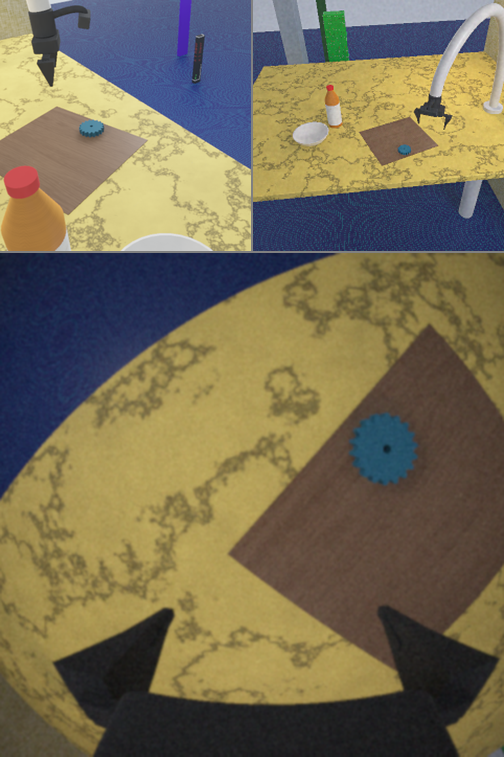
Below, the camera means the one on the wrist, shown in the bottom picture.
depth of the gear located at (373, 449): 7 inches
camera-to-surface at (104, 275) distance: 34 inches
far object the surface at (221, 622) vs the surface at (416, 463): the surface at (221, 622)
the surface at (390, 307) z-depth: 6 inches
